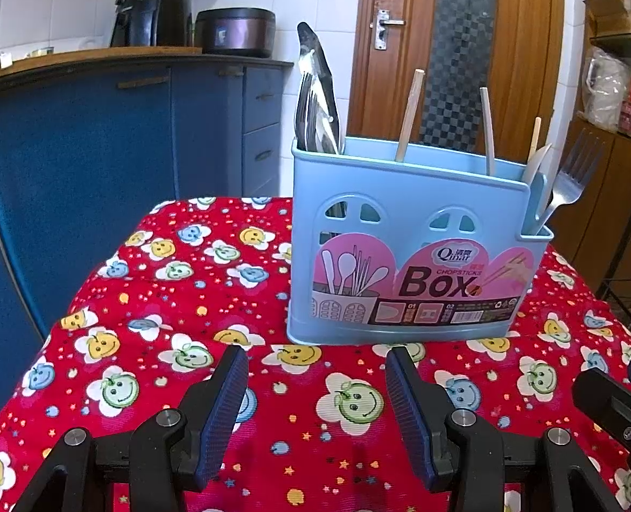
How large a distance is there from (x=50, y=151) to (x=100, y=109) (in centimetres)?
13.0

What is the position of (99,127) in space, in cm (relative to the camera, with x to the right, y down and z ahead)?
(-38.5, -23.3, 47.2)

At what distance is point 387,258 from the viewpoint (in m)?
0.197

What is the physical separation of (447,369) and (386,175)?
0.137 metres

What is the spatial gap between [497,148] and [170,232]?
133.4cm

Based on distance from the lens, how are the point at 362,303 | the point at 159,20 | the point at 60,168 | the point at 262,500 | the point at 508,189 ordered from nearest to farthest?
1. the point at 262,500
2. the point at 508,189
3. the point at 362,303
4. the point at 60,168
5. the point at 159,20

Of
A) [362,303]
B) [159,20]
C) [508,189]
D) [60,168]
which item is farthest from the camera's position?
[159,20]

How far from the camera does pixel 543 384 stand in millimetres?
194

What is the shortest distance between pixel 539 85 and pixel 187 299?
148.9 cm

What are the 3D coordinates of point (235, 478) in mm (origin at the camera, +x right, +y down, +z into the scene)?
(-43, 116, 141)

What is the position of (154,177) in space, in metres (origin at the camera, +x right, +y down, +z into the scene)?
(-0.361, -0.178, 0.674)

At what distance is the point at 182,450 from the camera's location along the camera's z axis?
6.4cm

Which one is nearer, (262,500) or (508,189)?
(262,500)

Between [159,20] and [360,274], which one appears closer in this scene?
[360,274]

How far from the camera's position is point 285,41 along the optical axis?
1.214 m

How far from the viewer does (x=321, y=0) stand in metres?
1.087

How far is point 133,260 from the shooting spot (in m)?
0.321

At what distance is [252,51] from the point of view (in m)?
1.028

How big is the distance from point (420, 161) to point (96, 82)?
54.8 centimetres

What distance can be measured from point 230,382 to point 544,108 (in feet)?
5.035

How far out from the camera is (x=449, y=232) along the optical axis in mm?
187

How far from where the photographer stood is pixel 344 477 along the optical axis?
147 millimetres
